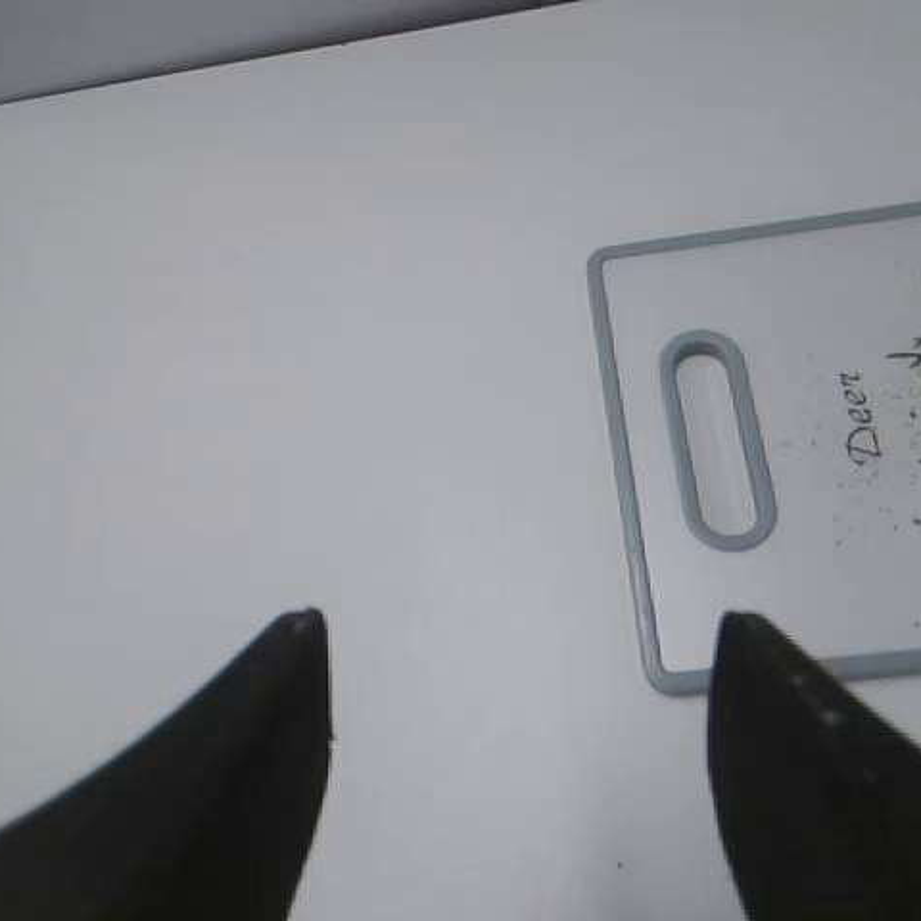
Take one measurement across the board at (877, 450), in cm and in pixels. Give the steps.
Real span ≈ 22.2 cm
Edges: (846, 214), (907, 672)
Span in the image = √((907 − 846)² + (672 − 214)²) = 462 px
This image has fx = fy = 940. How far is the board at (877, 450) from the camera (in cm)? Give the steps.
Depth = focal length × real span ÷ span in the image = 940 × 22.2 ÷ 462 = 45.2 cm
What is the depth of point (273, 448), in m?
0.470
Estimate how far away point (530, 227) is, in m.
0.503
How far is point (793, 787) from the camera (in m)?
0.090
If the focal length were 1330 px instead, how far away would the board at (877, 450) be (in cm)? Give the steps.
Depth = focal length × real span ÷ span in the image = 1330 × 22.2 ÷ 462 = 63.9 cm
